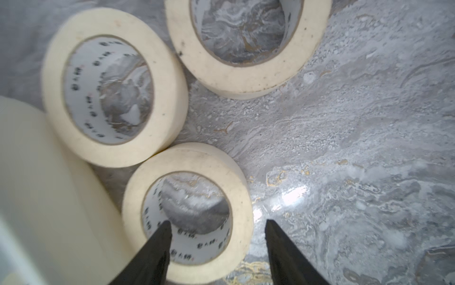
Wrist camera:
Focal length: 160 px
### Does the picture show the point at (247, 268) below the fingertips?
yes

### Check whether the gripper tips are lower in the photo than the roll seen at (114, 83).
yes

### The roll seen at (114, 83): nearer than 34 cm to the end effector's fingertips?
yes

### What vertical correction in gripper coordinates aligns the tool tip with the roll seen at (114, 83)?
6.3 cm up

